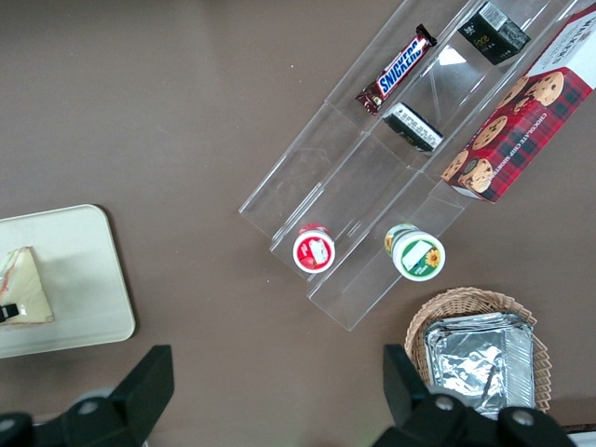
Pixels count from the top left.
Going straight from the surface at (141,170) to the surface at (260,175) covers 20 centimeters.
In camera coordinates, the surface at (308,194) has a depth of 61 centimeters.
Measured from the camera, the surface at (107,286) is 65 centimeters away.
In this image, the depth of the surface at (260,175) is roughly 60 centimeters.
